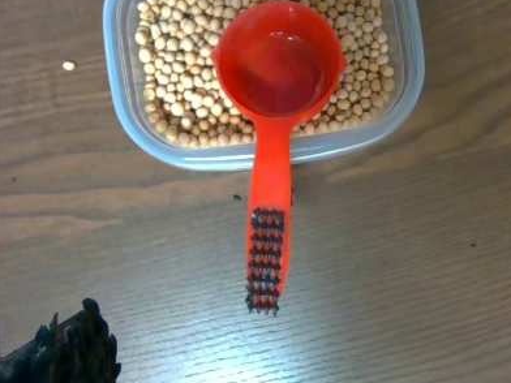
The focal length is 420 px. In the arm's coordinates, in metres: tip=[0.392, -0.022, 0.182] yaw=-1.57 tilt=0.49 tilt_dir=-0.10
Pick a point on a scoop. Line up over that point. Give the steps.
Scoop: pixel (279, 61)
Going straight down, the gripper lands at: (292, 247)
Gap right in the picture ≈ -0.009 m
Gap up in the picture ≈ 0.104 m
Picture right, in the arm's axes = (cos(yaw), sin(yaw)) = (cos(-1.57), sin(-1.57)) = (0.001, -1.000)
Picture up, in the arm's axes = (-sin(yaw), cos(yaw)) = (1.000, 0.001)
Move = gap right × picture right + gap up × picture up = -0.009 × (0.001, -1.000) + 0.104 × (1.000, 0.001) = (0.104, 0.009) m
Target = tip + move = (0.392, -0.022) + (0.104, 0.009) = (0.496, -0.013) m
Distance to move = √(0.104² + 0.009²) = 0.104 m
Lined up before the move (within 0.02 m)? 0.104 ≥ 0.02, so no
